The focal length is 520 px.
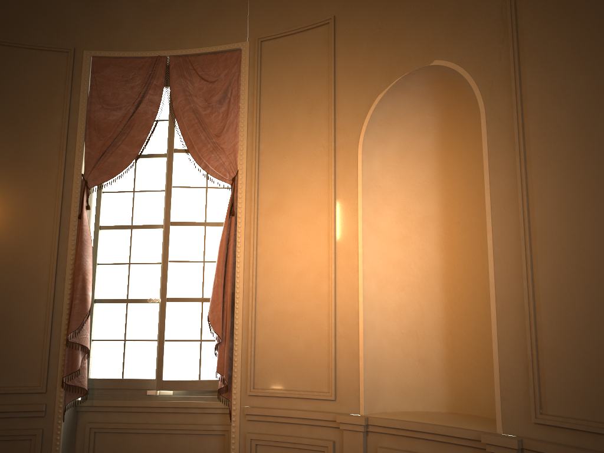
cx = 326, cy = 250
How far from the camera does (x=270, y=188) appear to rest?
13.1 feet

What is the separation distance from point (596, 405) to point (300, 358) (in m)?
1.93

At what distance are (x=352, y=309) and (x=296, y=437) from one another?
3.17 ft

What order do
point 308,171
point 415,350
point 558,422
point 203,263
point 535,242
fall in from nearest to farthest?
point 558,422 < point 535,242 < point 415,350 < point 308,171 < point 203,263

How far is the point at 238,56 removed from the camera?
431 cm

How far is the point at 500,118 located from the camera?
2962mm

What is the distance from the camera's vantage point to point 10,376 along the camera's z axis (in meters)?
3.93

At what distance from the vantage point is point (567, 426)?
2458 mm

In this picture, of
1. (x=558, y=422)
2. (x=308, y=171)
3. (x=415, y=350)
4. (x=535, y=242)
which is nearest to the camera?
(x=558, y=422)

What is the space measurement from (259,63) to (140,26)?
117 cm

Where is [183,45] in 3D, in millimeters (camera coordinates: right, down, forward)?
(-1206, -1728, 4410)

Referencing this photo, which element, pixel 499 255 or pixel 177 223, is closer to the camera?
pixel 499 255

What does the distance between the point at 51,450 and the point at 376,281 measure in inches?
108

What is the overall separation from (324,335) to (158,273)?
1.60m

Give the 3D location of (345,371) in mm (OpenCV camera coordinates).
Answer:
(129, 812, 3505)

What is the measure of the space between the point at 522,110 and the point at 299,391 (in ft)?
7.51

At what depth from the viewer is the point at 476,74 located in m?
3.12

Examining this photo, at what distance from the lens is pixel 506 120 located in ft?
9.61

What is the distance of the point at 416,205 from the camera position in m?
3.77

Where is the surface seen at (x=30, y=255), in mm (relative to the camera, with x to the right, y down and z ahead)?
(-2311, 35, 4096)

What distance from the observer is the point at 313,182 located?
3.85m

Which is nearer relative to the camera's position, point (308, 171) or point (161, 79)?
point (308, 171)

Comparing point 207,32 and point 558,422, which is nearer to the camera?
point 558,422
